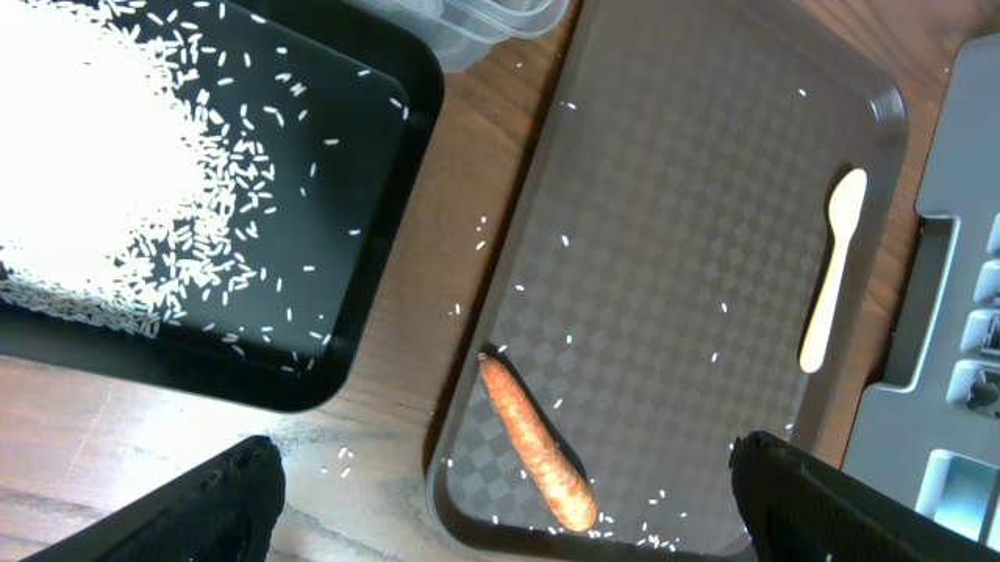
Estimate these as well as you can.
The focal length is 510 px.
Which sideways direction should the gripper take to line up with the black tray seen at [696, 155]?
right

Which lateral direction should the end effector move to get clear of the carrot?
left

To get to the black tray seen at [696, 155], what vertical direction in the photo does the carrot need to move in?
up

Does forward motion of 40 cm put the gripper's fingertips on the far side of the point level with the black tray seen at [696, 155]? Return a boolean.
true

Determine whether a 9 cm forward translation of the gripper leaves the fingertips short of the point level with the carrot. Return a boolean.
true

